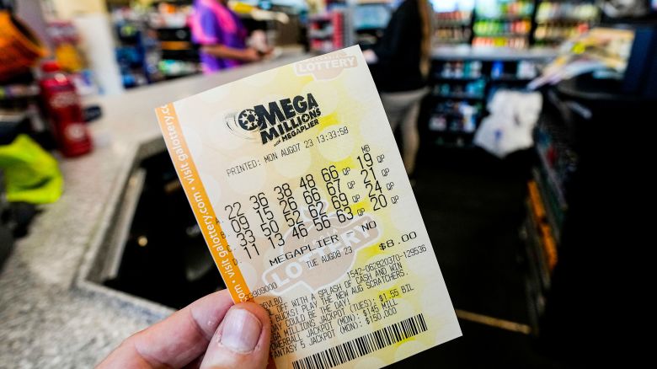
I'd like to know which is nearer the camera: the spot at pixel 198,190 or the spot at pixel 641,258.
The spot at pixel 198,190
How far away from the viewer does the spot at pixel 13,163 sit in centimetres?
Roughly 85.7 cm
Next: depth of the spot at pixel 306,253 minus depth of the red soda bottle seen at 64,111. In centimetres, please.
Roughly -61.9 cm
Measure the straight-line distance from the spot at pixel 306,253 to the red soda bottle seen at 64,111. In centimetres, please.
Roughly 88.2 cm
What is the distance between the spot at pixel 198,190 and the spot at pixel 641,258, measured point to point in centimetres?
Roughly 116.7 cm
